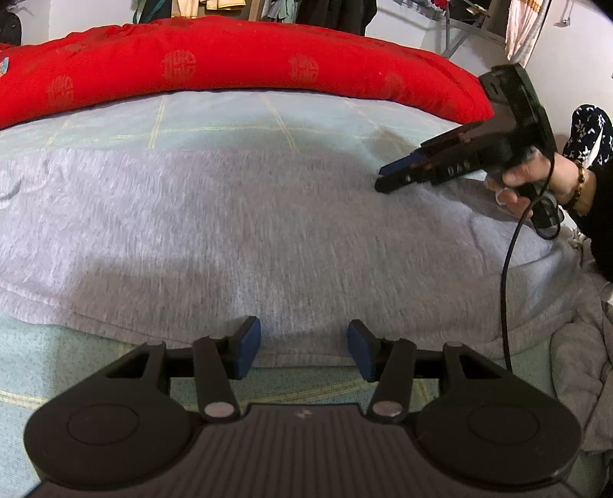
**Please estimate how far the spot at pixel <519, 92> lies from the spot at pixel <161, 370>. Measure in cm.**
Looks like 28.0 centimeters.

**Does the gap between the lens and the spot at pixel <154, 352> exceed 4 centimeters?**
yep

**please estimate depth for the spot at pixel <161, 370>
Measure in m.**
I'd say 0.074 meters.

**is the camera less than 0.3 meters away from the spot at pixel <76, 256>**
yep

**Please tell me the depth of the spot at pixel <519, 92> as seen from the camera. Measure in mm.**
That's 147 millimeters.

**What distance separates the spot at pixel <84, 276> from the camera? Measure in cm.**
Looks like 13.2 centimeters.

